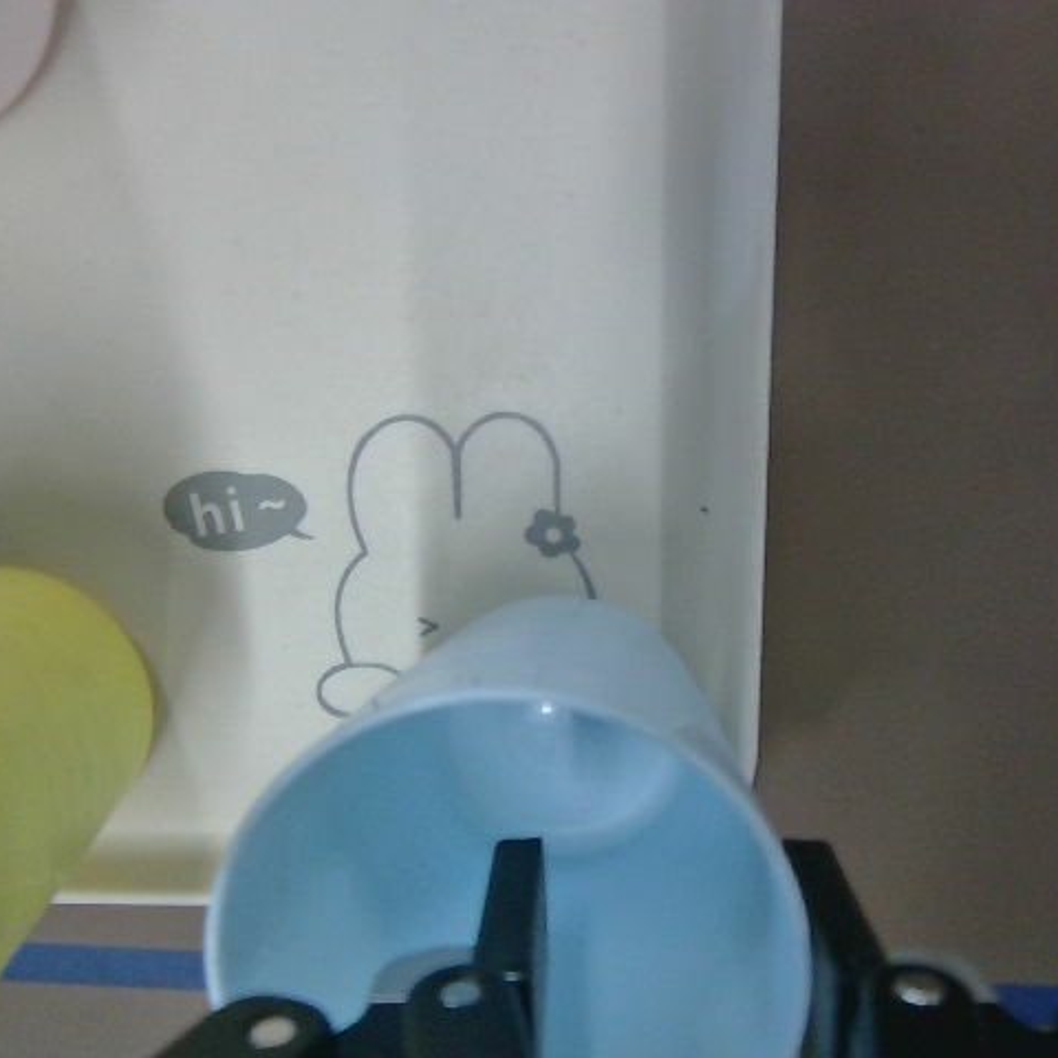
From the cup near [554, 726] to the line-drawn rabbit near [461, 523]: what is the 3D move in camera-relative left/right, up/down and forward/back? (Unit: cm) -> left by 1.8 centimeters / up by 4.0 centimeters / back by 0.1 centimeters
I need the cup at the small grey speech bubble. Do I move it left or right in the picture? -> left
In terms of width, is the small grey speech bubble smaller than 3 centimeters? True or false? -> true
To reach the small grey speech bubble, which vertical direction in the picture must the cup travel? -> up
